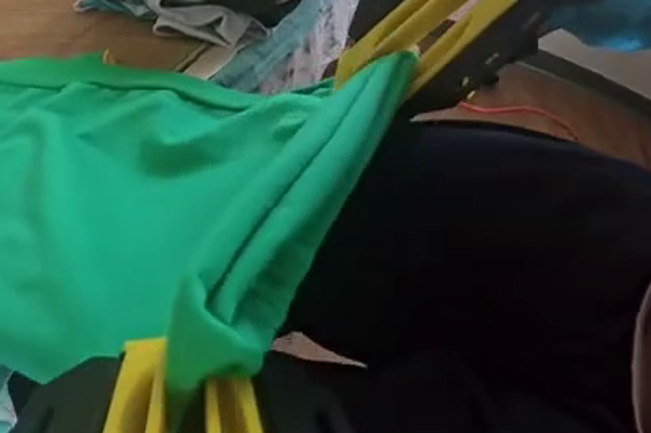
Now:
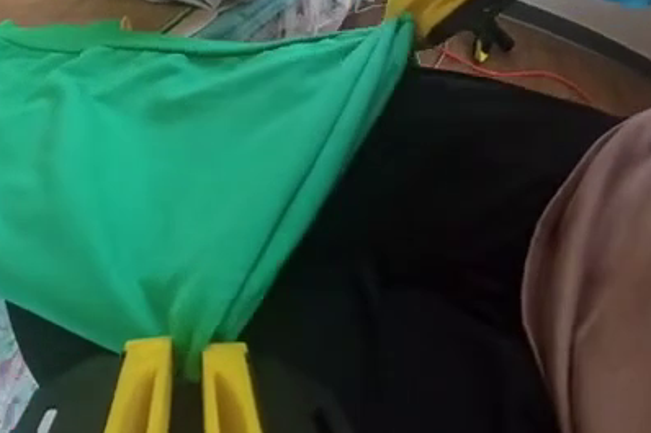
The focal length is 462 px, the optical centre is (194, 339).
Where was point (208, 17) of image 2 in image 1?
[226, 55]
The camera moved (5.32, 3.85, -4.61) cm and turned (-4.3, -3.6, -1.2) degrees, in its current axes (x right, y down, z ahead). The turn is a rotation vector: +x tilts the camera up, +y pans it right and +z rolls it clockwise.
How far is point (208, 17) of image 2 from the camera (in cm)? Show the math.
In image 1: (226, 55)
Lens distortion: too large to triangulate
Depth ≈ 46.8 cm
